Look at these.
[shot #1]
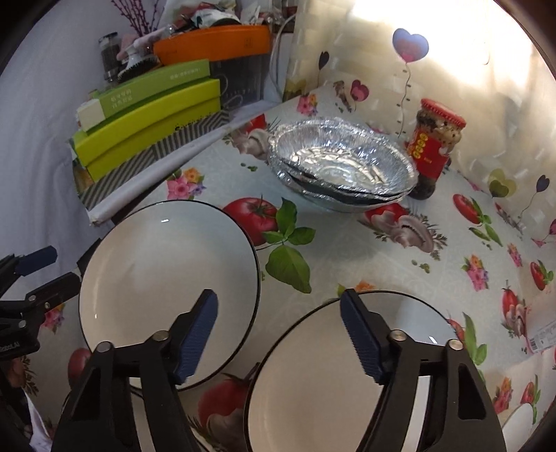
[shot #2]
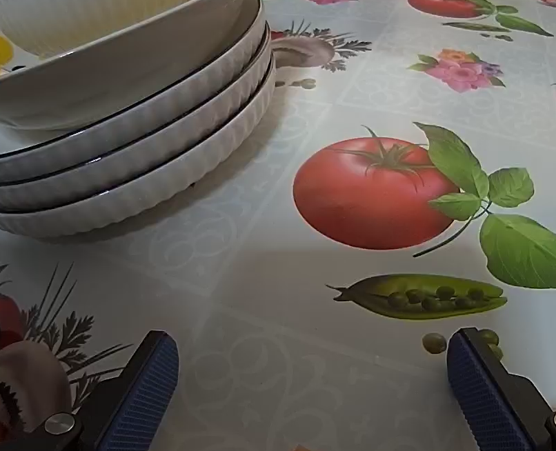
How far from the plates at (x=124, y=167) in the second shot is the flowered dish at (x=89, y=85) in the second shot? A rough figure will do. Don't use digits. thirty-one millimetres
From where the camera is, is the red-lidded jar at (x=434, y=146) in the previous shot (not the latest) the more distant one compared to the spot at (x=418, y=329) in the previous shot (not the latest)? yes
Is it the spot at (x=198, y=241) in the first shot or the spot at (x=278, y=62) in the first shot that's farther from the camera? the spot at (x=278, y=62) in the first shot
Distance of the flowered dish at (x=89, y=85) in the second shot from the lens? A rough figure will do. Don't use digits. one hundred twenty-seven millimetres
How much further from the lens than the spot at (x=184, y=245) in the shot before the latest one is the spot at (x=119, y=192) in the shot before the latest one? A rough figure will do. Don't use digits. sixty-four millimetres
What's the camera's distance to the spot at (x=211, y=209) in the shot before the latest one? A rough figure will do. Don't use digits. one hundred ninety-one millimetres
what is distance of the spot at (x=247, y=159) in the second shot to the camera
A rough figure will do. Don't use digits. one hundred ninety-four millimetres
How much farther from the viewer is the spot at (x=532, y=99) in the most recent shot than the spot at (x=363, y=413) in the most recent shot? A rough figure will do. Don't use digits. ninety-five millimetres
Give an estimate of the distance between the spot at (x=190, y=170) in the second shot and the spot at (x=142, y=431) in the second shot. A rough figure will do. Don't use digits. ninety-seven millimetres
